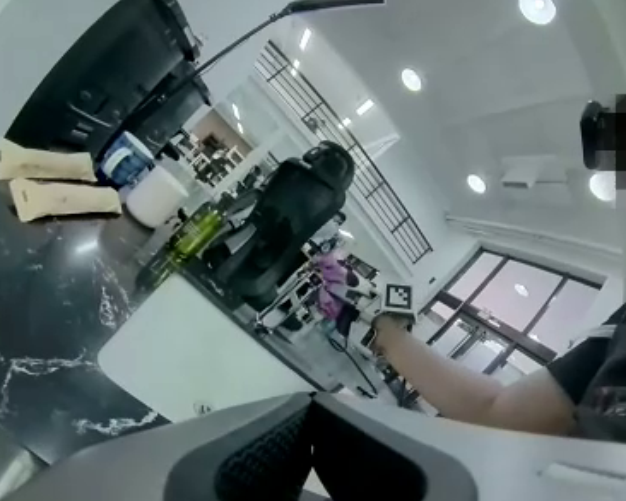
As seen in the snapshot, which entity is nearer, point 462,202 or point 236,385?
point 236,385

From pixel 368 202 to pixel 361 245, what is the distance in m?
1.089

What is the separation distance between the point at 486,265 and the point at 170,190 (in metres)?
6.754

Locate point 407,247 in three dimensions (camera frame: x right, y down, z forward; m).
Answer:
(2.556, -0.109, 6.749)

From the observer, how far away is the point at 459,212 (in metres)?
6.653

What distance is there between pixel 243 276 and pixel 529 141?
17.969ft

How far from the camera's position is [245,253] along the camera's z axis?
109.6 centimetres

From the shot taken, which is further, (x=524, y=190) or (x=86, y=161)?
(x=524, y=190)

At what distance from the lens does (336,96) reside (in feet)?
18.627

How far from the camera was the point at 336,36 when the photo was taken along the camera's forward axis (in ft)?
16.192

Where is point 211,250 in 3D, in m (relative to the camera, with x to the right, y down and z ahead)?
(-0.470, -0.003, 1.146)

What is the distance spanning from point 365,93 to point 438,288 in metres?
5.021

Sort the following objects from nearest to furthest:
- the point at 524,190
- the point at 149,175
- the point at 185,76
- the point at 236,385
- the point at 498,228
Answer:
the point at 236,385 < the point at 149,175 < the point at 185,76 < the point at 524,190 < the point at 498,228

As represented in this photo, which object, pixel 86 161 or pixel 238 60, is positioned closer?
pixel 86 161

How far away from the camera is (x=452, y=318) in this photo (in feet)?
17.055

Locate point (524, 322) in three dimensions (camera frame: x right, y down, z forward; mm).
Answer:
(4000, 1298, 3992)

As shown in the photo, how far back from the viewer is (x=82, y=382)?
0.136 metres

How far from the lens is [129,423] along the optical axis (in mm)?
144

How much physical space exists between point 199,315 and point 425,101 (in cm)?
637.2

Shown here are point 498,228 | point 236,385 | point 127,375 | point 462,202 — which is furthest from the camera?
point 462,202

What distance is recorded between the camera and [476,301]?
16.701 ft

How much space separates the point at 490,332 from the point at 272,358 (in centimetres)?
543.2

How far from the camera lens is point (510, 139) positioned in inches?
161.62
